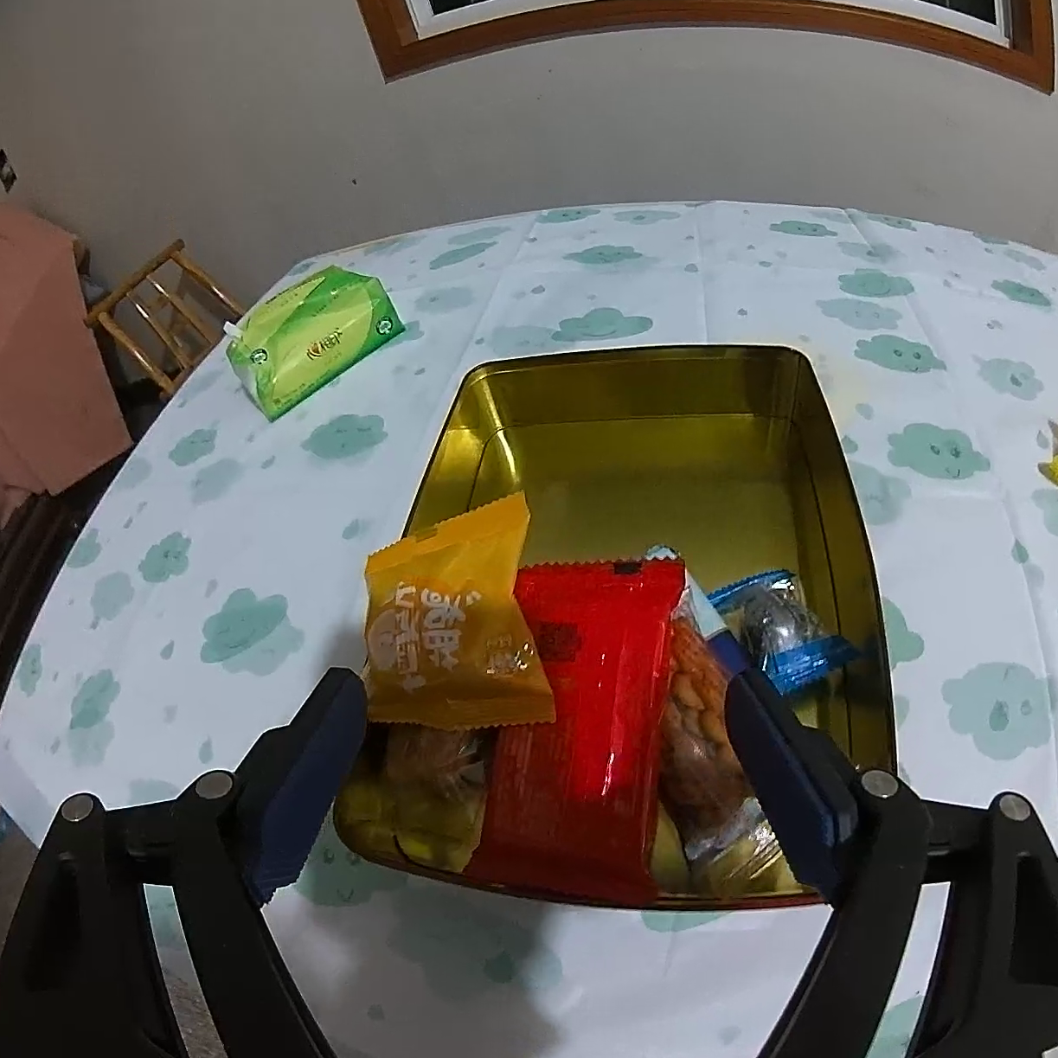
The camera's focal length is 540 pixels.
Operator: A rangefinder aimed at the green tissue pack accidentally measured the orange packet at column 453, row 656 instead. Is the resulting reading for the green tissue pack too low or too high?
Robot: Too low
Operator: If the photo were mistakenly rotated 180 degrees and then flipped left-to-right, which side of centre would the gold tin box at column 708, row 453 be on, right or left?
Robot: Right
Operator: When the wrist drifts right in the image from above the green tissue pack, is it going toward or away from the red packet at column 573, row 785?
Robot: Toward
Operator: Suppose a sheet of paper hides the photo's right half. Would most of the gold tin box at column 708, row 453 be hidden?
Robot: Yes
Operator: If the red packet at column 573, row 785 were moved to exactly where the green tissue pack is, would it look smaller in the photo?
Robot: Yes
Operator: With y pointing up, when moving the mouse from the green tissue pack to the orange packet at column 453, row 656, is the vertical offset positive or negative?
Robot: Negative
